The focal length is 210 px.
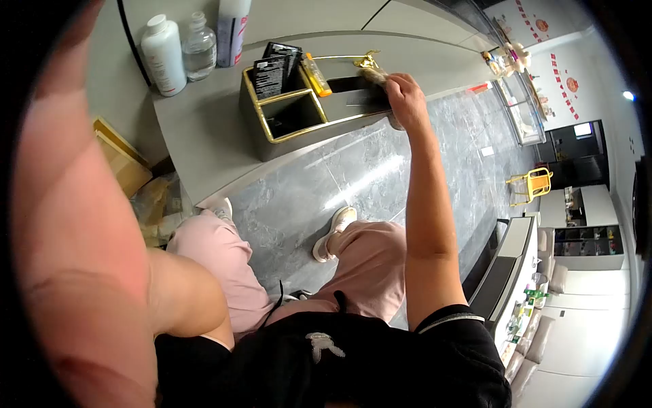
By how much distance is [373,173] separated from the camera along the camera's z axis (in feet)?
3.29

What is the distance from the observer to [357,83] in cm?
38.6

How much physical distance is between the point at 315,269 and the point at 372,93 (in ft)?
2.24

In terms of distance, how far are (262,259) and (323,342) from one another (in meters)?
0.56

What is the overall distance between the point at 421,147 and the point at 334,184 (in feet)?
2.05

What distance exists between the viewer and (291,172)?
820mm

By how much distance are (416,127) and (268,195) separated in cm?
61.2

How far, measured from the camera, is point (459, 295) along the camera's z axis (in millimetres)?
235

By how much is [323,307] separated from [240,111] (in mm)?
437

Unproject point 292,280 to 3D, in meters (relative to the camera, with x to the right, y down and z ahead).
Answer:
(-0.154, 0.281, 0.770)

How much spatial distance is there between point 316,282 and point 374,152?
671mm

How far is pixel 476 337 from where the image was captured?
0.18 m

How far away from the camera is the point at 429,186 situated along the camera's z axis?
0.30 meters

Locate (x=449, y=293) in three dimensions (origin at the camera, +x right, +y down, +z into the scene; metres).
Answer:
(0.162, 0.117, 0.239)

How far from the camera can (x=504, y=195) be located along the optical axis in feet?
6.75

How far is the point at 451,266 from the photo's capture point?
0.27 metres

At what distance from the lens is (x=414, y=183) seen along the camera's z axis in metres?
0.33

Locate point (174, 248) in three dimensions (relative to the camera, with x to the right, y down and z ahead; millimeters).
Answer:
(-221, 56, 228)
